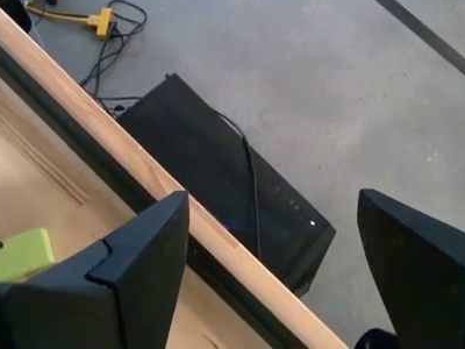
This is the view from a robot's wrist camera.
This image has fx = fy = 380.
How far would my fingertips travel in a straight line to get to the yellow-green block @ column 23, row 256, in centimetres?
27 centimetres
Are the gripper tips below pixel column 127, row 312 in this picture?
no
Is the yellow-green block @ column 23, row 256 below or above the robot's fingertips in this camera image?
below
